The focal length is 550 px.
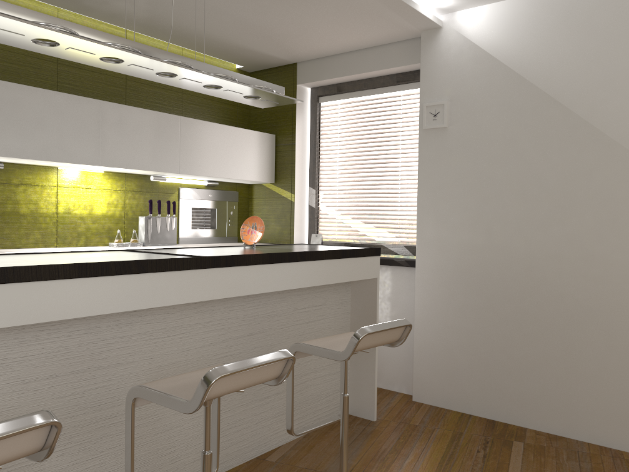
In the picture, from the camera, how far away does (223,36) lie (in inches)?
163

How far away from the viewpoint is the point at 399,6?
3513 millimetres

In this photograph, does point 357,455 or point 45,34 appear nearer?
point 45,34

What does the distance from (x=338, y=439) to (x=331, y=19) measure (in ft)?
8.93

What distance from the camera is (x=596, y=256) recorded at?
129 inches

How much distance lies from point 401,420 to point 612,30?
2702 mm

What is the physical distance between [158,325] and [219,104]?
2.85 metres

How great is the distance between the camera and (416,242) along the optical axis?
4.01 m

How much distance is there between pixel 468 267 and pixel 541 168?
0.80 meters

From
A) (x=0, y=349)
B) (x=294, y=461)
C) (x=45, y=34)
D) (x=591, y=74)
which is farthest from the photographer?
(x=591, y=74)

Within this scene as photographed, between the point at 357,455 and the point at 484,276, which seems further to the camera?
the point at 484,276

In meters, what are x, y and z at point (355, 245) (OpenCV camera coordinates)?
(0.34, 0.08, 4.66)

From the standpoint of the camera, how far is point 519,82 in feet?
11.6

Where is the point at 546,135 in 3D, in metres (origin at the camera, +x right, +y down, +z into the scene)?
(1.44, -0.62, 3.45)

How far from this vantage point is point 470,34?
374 cm

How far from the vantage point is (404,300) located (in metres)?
4.20

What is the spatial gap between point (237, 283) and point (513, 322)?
1956mm

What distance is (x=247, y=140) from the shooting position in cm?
469

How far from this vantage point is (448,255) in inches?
152

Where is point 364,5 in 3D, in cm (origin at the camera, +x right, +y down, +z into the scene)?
(32, -146, 350)

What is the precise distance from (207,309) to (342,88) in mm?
2684

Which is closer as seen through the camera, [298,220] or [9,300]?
[9,300]

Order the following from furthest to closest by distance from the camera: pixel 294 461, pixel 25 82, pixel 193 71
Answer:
pixel 25 82
pixel 294 461
pixel 193 71
